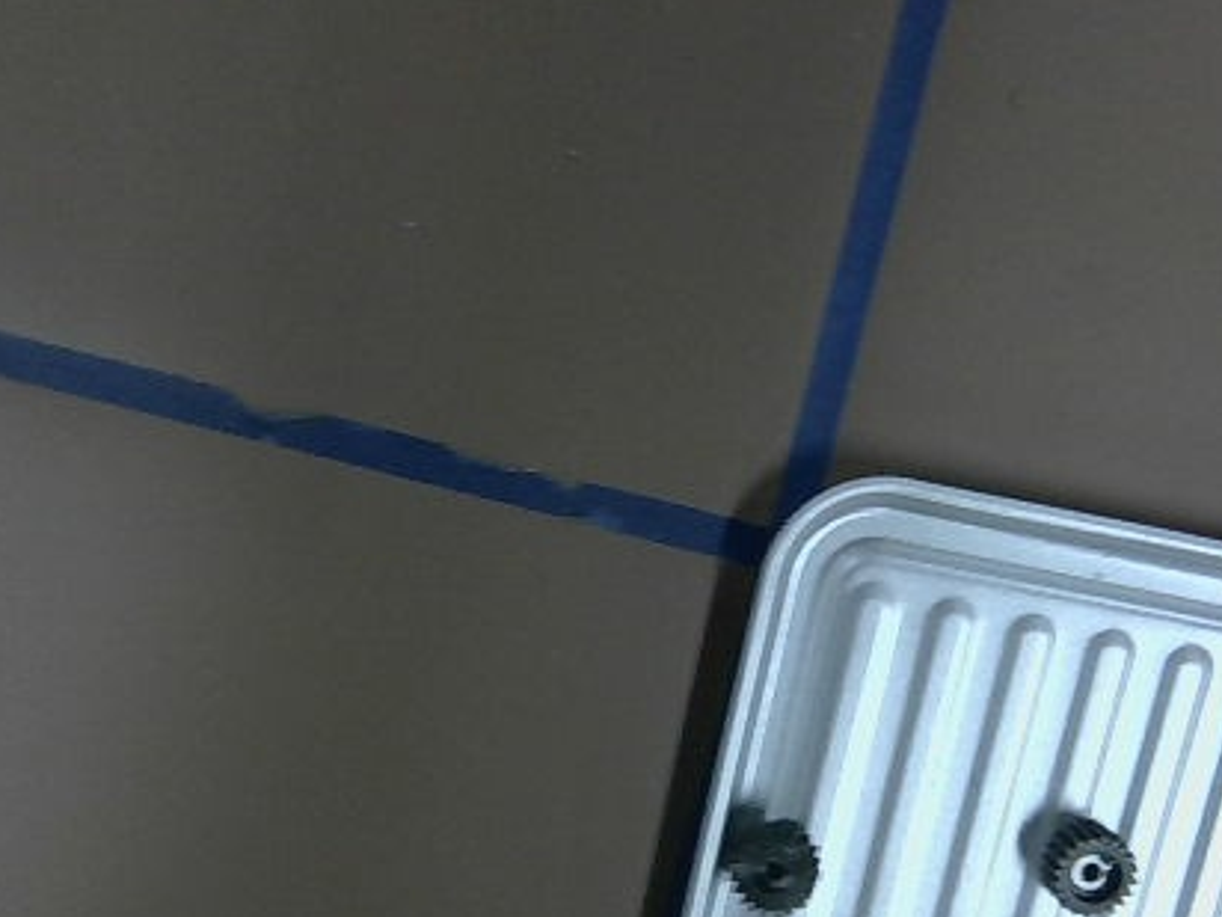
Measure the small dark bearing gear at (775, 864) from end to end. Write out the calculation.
True size: about 2.3 cm
Edges: (725, 852), (817, 875)
Apparent size = sqrt((817 - 725)^2 + (875 - 852)^2) = 95 px
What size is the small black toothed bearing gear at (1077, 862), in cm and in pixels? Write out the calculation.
True size: about 2.2 cm
Edges: (1049, 847), (1129, 891)
Apparent size = sqrt((1129 - 1049)^2 + (891 - 847)^2) = 91 px
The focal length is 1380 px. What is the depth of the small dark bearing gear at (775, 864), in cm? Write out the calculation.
Depth = focal length * true size / apparent size = 1380 * 2.3 / 95 = 33.4 cm
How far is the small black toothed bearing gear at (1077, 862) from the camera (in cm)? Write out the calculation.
Depth = focal length * true size / apparent size = 1380 * 2.2 / 91 = 33.4 cm
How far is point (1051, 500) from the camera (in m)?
0.334
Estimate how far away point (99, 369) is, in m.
0.318
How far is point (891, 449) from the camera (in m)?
0.330
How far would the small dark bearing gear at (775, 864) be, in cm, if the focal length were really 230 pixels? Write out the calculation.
Depth = focal length * true size / apparent size = 230 * 2.3 / 95 = 5.6 cm
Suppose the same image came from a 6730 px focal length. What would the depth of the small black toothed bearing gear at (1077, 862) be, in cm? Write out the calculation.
Depth = focal length * true size / apparent size = 6730 * 2.2 / 91 = 162.7 cm
